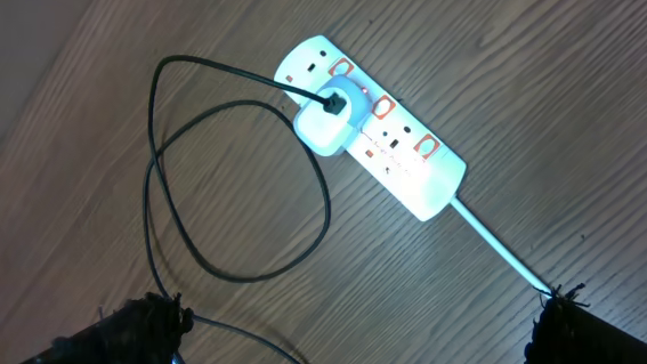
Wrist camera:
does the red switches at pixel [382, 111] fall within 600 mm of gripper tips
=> yes
